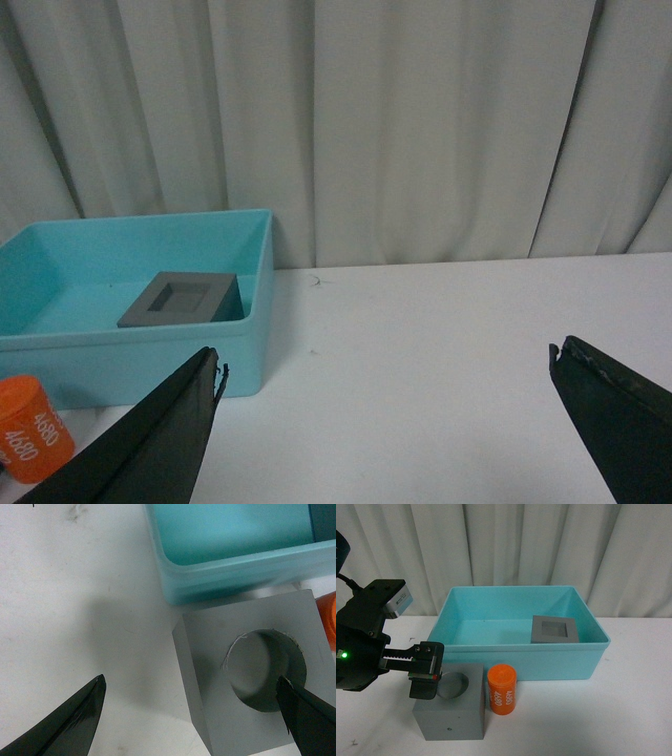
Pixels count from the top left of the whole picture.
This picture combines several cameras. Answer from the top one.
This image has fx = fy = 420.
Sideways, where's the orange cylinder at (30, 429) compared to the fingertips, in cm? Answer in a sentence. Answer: The arm's lateral step to align the jaws with the orange cylinder at (30, 429) is 24.6 cm to the left.
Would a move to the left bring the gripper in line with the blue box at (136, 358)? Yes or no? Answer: yes
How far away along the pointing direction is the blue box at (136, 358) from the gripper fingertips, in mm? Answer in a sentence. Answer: Only counting the approach direction, the blue box at (136, 358) is forward of the fingertip plane by 199 mm.
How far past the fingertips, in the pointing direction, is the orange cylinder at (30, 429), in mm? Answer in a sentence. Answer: The gripper's remaining advance to be level with the orange cylinder at (30, 429) is 134 mm.
